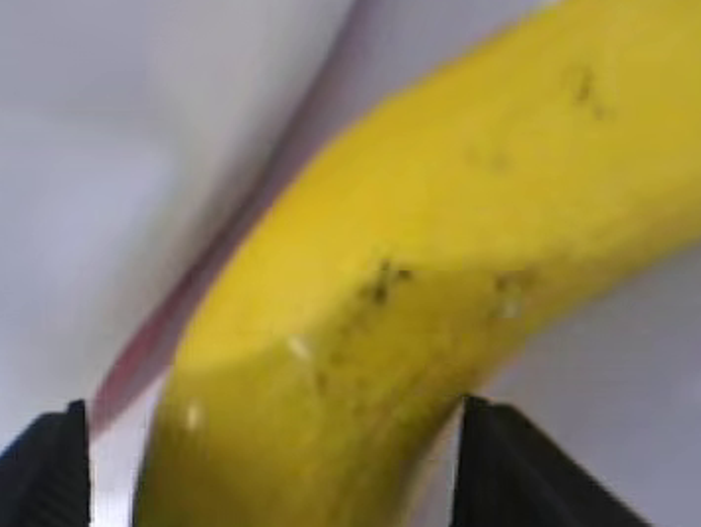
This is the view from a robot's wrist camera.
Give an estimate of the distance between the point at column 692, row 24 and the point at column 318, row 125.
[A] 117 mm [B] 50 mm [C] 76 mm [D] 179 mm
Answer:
C
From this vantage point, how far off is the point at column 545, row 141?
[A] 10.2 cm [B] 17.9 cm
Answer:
A
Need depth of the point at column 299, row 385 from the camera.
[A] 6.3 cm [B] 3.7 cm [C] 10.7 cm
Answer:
C
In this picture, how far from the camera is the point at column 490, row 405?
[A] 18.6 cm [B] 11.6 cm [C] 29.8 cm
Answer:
B
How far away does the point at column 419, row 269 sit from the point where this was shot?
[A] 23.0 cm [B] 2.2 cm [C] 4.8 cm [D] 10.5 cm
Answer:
D
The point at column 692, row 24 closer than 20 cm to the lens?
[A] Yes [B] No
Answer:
A
